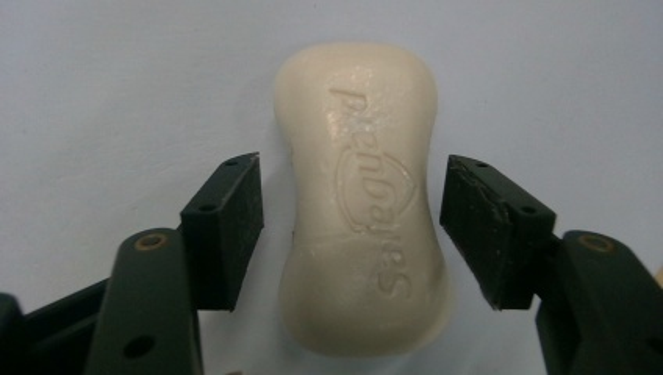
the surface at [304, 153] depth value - 9.7 cm.
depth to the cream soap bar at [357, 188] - 9.2 cm.
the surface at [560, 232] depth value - 12.9 cm.
